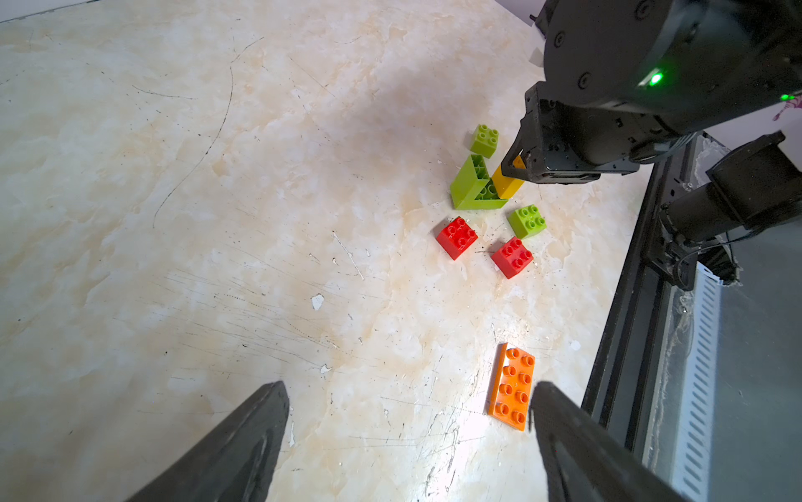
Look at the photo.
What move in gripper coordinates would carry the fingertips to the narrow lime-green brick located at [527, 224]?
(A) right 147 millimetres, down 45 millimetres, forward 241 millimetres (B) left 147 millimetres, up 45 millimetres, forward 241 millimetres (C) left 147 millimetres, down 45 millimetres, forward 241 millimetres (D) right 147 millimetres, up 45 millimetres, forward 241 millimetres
(A) right 147 millimetres, down 45 millimetres, forward 241 millimetres
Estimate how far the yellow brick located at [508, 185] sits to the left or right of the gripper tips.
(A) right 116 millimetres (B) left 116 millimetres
(A) right 116 millimetres
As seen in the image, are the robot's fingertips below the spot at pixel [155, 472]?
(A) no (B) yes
(A) no
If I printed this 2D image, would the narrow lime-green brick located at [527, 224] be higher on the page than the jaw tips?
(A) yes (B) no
(A) yes
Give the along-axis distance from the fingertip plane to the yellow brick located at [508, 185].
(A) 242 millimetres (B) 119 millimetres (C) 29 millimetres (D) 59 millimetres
(A) 242 millimetres
